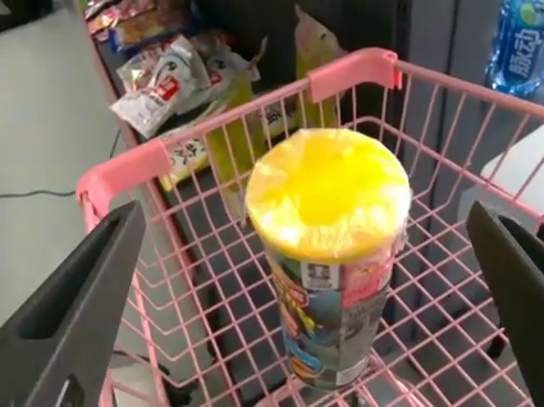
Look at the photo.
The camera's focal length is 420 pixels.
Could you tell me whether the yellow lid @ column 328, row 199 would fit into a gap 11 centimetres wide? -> Yes
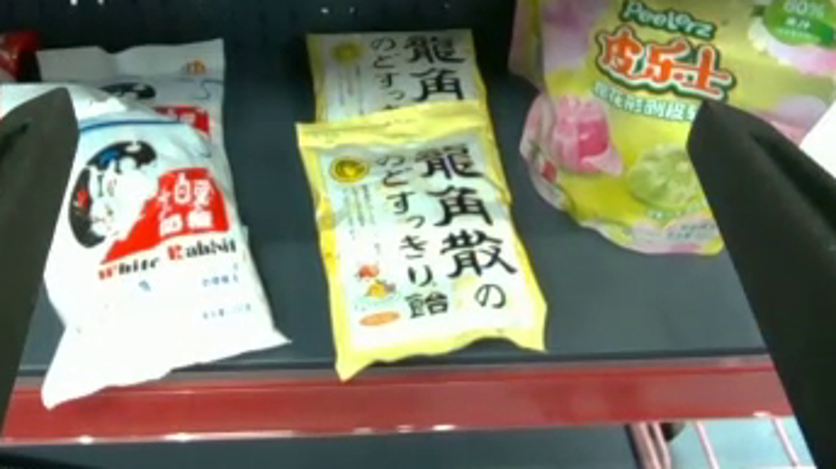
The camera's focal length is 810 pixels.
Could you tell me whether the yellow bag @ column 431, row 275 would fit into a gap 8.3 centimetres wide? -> No
